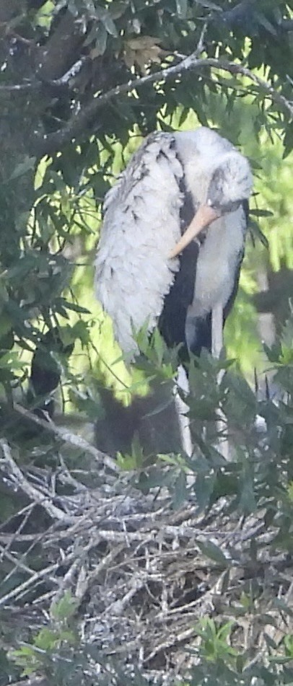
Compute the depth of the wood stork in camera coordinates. 3.75m.
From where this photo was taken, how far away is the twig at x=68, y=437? 3.26m.
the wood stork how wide 0.32m.
